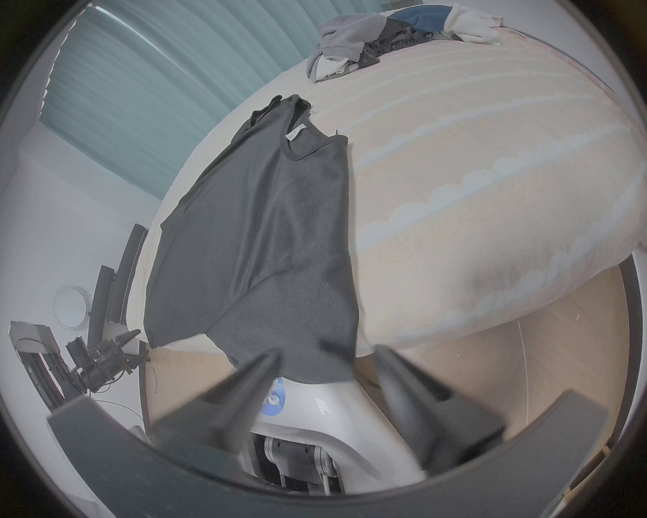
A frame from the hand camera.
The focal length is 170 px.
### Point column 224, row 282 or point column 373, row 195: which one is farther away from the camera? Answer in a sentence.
Checking point column 224, row 282 against point column 373, row 195, the farther from the camera turns out to be point column 224, row 282.

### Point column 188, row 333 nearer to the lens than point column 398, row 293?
No.

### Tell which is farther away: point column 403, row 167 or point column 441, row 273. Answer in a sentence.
Comparing point column 403, row 167 with point column 441, row 273, the object at greater depth is point column 403, row 167.

